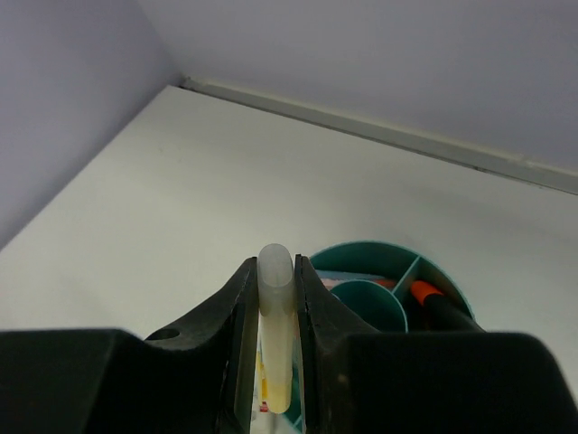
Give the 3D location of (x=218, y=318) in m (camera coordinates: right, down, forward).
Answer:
(-0.017, 0.023, 0.084)

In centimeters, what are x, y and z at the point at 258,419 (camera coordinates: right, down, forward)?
(-2.7, 17.1, 30.4)

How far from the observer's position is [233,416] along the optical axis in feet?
0.230

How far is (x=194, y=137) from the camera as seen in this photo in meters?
0.574

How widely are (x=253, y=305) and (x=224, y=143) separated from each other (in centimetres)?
46.9

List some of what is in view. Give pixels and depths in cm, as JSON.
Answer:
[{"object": "stick", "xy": [276, 362], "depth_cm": 17.6}, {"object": "organizer", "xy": [361, 249], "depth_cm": 28.4}, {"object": "orange cap", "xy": [423, 291], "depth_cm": 24.9}]

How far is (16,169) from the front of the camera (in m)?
0.565

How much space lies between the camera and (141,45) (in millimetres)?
649

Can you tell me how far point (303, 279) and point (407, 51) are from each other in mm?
355

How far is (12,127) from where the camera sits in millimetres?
541

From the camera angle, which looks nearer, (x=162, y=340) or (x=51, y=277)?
(x=162, y=340)

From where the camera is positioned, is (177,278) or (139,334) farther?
(177,278)

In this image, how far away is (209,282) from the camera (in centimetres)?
41.4

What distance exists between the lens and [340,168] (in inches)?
17.79

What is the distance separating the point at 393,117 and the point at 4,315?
1.936ft

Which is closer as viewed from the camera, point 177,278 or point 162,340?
point 162,340

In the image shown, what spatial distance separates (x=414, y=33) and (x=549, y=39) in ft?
0.388

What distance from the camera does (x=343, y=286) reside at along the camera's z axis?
0.787 ft
